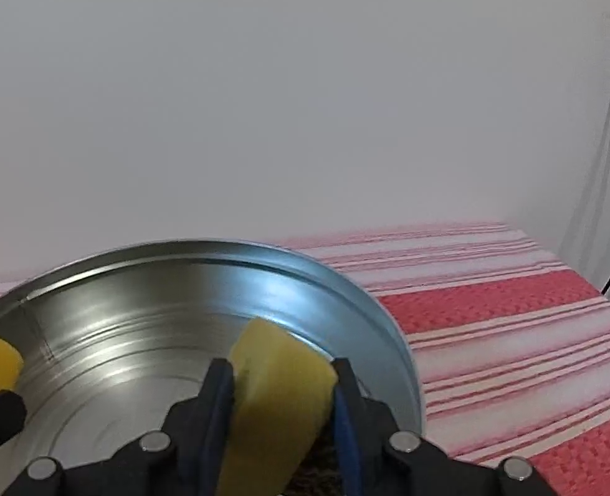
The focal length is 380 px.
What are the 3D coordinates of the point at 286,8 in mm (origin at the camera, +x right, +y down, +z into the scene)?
(-13, -227, 313)

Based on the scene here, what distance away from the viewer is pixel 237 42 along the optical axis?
320mm

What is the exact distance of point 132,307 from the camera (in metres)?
0.244

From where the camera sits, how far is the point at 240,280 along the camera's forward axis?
24.3 cm

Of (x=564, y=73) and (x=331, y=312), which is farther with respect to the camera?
(x=564, y=73)

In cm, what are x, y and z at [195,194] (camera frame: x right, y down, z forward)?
(-11.0, -5.5, 37.6)

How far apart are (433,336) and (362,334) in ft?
0.329

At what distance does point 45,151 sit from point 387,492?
40.5 cm

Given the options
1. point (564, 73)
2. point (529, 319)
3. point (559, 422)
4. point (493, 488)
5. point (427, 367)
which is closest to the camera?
point (493, 488)

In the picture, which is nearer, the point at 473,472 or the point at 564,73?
the point at 473,472

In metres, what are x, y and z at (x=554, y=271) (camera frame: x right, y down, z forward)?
(0.262, 0.020, 0.341)

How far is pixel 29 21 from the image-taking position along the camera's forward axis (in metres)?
0.254

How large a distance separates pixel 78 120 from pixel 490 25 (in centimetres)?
45.1

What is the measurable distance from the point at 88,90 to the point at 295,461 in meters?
0.360

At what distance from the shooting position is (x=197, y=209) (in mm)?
384

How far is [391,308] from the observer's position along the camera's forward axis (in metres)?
0.301

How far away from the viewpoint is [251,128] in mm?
360

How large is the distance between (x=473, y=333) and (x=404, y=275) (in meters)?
0.101

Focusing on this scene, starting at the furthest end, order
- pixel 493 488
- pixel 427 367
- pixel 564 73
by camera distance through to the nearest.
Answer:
1. pixel 564 73
2. pixel 427 367
3. pixel 493 488

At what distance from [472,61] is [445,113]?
0.239ft

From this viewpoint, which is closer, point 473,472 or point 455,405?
point 473,472

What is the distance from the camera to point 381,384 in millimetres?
169

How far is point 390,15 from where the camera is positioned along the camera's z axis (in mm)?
332
